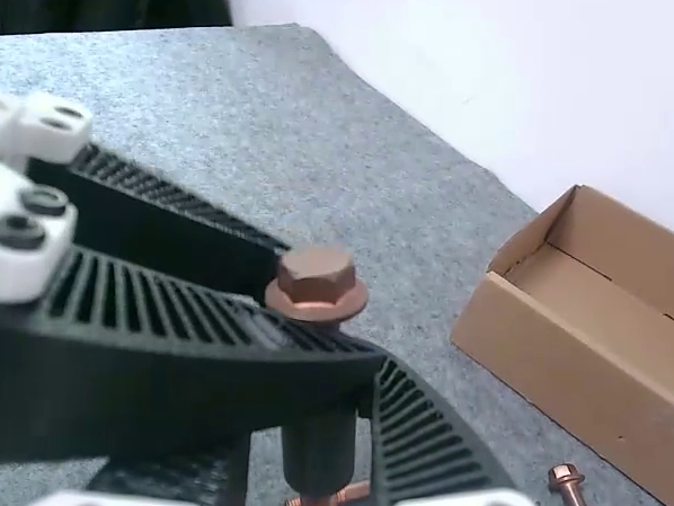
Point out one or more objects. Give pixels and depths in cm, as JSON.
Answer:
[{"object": "black sleeve", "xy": [317, 442], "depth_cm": 12.7}]

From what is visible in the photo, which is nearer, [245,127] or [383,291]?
[383,291]

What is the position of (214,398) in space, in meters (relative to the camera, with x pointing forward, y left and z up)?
(0.088, 0.021, -0.025)

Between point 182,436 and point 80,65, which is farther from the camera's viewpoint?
point 80,65

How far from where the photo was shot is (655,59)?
39.5cm

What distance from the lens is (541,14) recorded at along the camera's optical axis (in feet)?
1.482

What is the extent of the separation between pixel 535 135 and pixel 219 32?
41.3 cm

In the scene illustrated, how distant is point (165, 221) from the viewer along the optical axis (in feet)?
0.374

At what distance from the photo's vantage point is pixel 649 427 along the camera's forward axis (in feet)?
0.899

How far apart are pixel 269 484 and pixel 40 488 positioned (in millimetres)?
107

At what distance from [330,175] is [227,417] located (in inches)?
15.63

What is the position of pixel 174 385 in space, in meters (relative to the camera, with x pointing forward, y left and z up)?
(0.082, 0.026, -0.021)

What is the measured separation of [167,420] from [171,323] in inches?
0.62

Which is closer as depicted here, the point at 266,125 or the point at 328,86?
the point at 266,125

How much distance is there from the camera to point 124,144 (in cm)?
44.0

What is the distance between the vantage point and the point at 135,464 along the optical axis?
0.272ft

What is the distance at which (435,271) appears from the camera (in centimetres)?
40.9

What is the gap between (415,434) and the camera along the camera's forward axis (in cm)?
9.4
